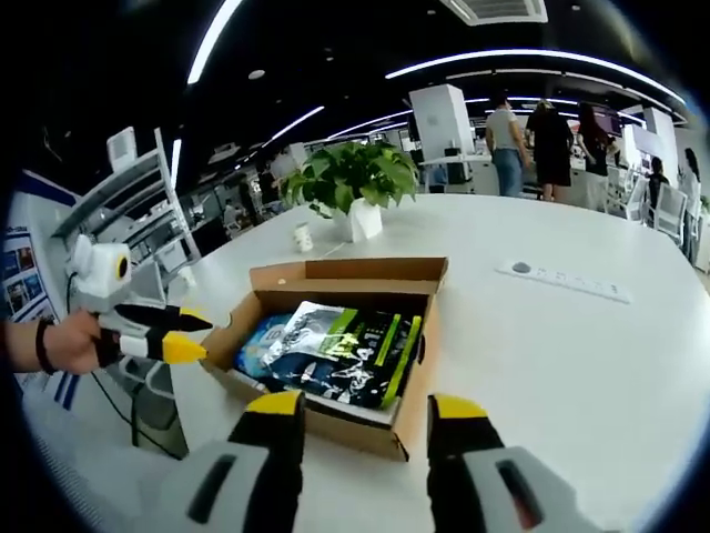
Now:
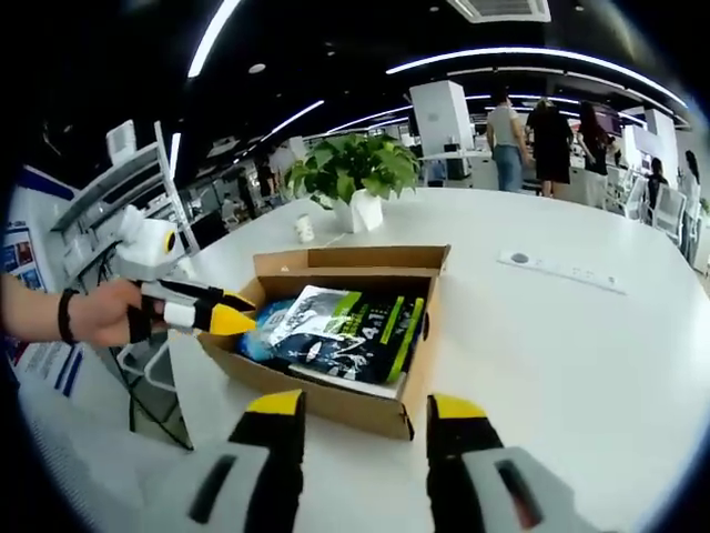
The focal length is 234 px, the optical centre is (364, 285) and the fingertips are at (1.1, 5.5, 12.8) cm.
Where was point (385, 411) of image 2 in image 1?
[379, 435]
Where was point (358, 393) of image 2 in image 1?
[353, 417]
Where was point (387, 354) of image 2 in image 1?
[382, 377]
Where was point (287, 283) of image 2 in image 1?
[284, 297]
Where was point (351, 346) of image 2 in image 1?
[346, 367]
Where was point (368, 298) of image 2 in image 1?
[364, 316]
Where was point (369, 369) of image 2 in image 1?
[364, 392]
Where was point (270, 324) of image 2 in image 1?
[266, 340]
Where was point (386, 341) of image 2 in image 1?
[381, 363]
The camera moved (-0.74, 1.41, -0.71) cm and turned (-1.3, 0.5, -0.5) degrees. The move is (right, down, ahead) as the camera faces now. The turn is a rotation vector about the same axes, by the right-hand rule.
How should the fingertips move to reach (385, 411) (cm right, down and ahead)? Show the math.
Match in image 1: (379, 435)
Lens distortion: too large to triangulate
Depth ≈ 15.4 cm
Right of the camera ≈ 1.5 cm
Down from the camera ≈ 9.2 cm
Offset = (right, down, depth) - fingertips = (1.5, 9.2, 15.4) - (1.1, 5.5, 12.8) = (0.4, 3.7, 2.6) cm
Is that point where the fingertips would close? no
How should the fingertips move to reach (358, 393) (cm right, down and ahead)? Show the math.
Match in image 1: (353, 417)
Lens distortion: too large to triangulate
Depth ≈ 18.2 cm
Right of the camera ≈ -0.5 cm
Down from the camera ≈ 9.1 cm
Offset = (right, down, depth) - fingertips = (-0.5, 9.1, 18.2) - (1.1, 5.5, 12.8) = (-1.6, 3.6, 5.4) cm
Is that point where the fingertips would close? no
